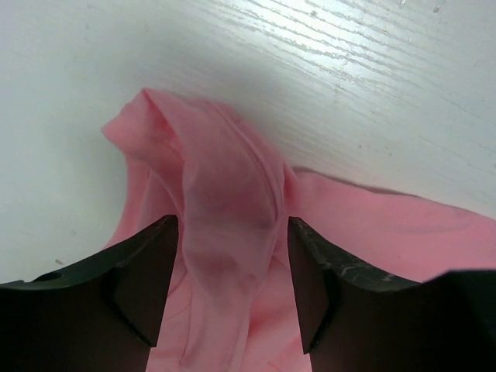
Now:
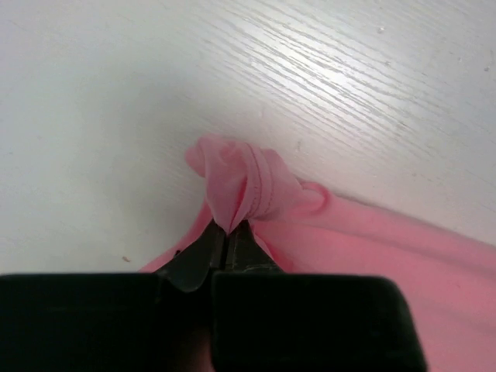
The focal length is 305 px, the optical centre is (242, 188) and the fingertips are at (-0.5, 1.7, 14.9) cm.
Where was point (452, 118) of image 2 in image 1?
[398, 75]
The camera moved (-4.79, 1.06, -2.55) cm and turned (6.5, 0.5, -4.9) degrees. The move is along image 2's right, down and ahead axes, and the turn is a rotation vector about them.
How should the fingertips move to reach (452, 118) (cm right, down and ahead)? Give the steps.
Match in image 1: (398, 75)
Lens distortion: small
Corrected for the turn = (398, 75) rotated by (-6.5, -0.5, 4.9) degrees = (397, 126)
Parallax in x = 397 − 452 = -55 px
Pixels from centre = 397 − 242 = 155 px
Depth = (focal length × move right − pixels from centre × move ahead) ÷ parallax = (305 × (-4.79) − 155 × (-2.55)) ÷ (-55) = (-1460.95 − (-395.25)) ÷ (-55) = -1065.7 ÷ (-55) = 19.4 cm
Right of the camera ≈ 13.6 cm
Down from the camera ≈ -4.5 cm
Offset = (right, down, depth) − fingertips = (13.6, -4.5, 19.4) − (-0.5, 1.7, 14.9) = (14.1, -6.2, 4.5) cm
If I closed now, would that point be between the fingertips? no
